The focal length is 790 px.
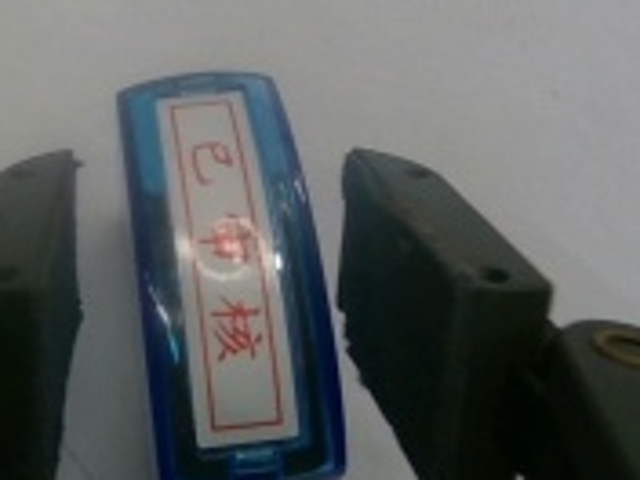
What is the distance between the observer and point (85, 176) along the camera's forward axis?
0.141m

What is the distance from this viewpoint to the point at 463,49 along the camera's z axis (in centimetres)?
16.4

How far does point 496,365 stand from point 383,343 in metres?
0.015

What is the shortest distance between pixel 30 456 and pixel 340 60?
0.350ft

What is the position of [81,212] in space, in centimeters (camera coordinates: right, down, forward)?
(-4.3, -0.5, 13.9)

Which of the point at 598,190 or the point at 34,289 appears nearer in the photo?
the point at 34,289

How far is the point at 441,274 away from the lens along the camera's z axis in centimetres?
7.7

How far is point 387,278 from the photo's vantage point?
8.8 centimetres

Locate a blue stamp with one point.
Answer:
(227, 281)

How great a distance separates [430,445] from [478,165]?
85 millimetres

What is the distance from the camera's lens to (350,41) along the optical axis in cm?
16.0

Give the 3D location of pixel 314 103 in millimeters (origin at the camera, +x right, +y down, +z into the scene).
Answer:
(-1, -26, 154)

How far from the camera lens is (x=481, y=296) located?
0.075 metres

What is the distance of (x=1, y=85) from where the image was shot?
0.471 ft

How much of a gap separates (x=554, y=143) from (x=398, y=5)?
1.58 inches

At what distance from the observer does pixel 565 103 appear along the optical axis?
0.164 metres

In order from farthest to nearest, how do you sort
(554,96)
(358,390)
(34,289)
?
(554,96) → (358,390) → (34,289)
